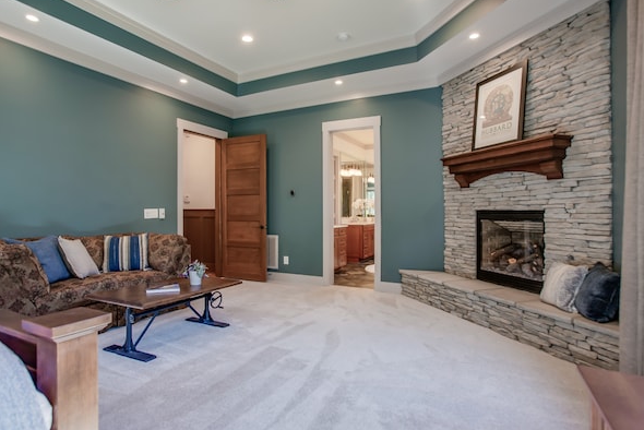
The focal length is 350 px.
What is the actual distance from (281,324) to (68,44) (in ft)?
11.4

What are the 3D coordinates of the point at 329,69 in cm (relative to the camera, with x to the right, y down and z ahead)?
(9, -186, 446)

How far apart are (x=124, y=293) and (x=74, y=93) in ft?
7.54

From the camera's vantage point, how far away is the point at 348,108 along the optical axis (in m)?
5.07

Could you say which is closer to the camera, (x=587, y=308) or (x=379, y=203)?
(x=587, y=308)

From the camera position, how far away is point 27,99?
3.23 meters

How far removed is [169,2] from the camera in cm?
322

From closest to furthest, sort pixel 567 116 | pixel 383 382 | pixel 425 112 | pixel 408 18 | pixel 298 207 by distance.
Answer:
pixel 383 382
pixel 567 116
pixel 408 18
pixel 425 112
pixel 298 207

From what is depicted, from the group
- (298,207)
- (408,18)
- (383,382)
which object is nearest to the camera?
(383,382)

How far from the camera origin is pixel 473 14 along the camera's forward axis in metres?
3.19

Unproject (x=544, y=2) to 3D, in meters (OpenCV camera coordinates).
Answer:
(1.82, -1.74, 2.91)

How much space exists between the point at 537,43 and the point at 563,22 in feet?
0.83

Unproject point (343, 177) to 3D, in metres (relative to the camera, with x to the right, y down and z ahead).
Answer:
(0.51, -0.91, 8.46)

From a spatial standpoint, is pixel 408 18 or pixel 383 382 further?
pixel 408 18

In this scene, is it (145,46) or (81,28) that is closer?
(81,28)

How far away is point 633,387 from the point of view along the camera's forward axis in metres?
1.24

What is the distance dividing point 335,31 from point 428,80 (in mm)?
1415

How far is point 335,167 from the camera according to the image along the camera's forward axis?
25.6ft

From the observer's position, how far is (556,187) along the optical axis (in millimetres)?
3095

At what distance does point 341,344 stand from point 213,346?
1.04 meters

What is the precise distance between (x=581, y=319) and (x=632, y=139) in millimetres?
1303

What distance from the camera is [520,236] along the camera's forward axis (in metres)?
3.58

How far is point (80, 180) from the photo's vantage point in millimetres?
3686
